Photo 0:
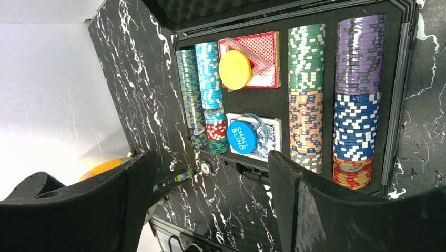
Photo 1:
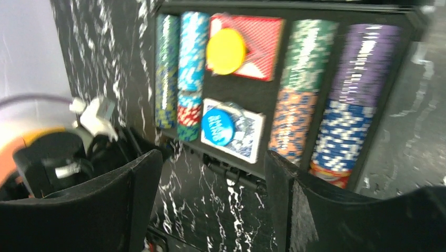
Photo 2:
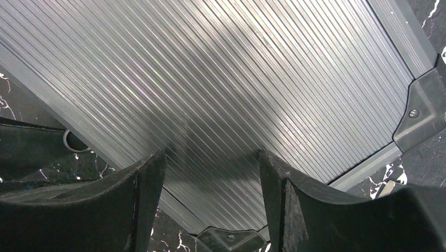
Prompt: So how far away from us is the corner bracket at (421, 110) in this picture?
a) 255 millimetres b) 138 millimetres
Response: b)

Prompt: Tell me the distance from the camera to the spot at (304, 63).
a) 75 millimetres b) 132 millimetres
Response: b)

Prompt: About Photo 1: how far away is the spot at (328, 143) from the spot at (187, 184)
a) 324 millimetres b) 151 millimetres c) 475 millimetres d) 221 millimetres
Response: a)

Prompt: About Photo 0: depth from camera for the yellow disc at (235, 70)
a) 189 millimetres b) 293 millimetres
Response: b)

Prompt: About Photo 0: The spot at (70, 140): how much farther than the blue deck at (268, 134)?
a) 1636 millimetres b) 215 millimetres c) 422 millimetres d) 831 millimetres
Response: c)

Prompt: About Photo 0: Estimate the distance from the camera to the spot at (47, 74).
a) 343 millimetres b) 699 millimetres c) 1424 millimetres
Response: b)

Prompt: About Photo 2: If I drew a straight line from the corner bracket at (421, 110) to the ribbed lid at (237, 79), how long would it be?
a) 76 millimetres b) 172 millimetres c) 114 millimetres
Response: c)

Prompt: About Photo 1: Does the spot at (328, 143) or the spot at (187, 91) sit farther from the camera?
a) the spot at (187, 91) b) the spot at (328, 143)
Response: a)

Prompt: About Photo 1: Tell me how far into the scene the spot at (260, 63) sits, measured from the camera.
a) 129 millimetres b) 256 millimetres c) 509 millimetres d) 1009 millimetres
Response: b)

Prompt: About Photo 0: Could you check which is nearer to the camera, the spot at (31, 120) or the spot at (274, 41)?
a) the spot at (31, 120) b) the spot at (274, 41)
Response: b)

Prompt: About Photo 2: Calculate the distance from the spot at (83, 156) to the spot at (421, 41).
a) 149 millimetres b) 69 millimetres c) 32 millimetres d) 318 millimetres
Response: d)

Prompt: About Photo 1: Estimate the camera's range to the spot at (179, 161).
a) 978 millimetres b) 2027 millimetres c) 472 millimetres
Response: c)

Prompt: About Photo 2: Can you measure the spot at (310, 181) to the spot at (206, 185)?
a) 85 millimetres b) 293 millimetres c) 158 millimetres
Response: a)

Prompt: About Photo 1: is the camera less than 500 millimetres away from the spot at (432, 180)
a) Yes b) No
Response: a)

